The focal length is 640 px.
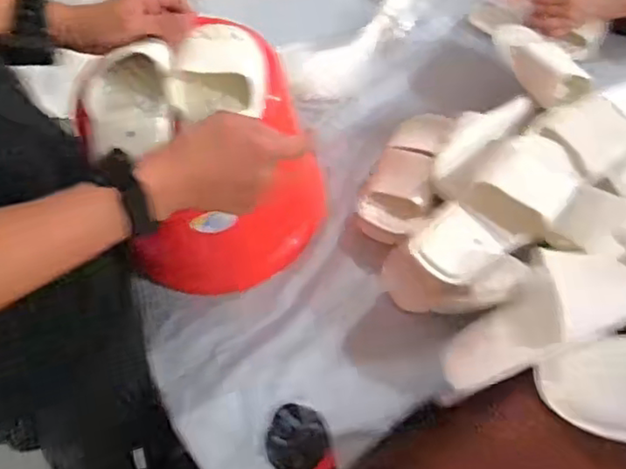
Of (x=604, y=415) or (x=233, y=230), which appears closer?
(x=604, y=415)

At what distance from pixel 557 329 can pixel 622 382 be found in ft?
0.259

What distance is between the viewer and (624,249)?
726 millimetres

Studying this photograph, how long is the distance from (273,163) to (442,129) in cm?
35.9

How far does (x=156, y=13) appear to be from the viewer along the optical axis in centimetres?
72.2

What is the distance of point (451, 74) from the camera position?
1.041m

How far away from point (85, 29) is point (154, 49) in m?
0.075

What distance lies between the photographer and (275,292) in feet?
2.848

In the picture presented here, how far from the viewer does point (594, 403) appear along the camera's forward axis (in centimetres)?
64.2

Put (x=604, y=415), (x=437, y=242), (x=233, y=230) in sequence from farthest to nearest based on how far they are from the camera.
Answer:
(x=233, y=230)
(x=437, y=242)
(x=604, y=415)

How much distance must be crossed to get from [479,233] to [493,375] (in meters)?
0.183

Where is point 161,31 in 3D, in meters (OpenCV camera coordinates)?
(-0.173, -0.234, 0.725)

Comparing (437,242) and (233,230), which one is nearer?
(437,242)

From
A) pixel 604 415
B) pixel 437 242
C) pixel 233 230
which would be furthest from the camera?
pixel 233 230

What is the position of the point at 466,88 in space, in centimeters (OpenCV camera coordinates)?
(25.9, -24.7, 104.7)

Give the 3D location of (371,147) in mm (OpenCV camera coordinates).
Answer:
(99, -148, 1056)

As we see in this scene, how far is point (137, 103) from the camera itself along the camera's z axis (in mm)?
681

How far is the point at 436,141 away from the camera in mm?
848

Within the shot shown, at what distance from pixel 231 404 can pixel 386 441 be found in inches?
7.66

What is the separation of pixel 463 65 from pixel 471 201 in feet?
1.084

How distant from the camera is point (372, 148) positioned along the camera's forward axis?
1.054 meters

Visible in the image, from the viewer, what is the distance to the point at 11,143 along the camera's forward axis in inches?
21.65
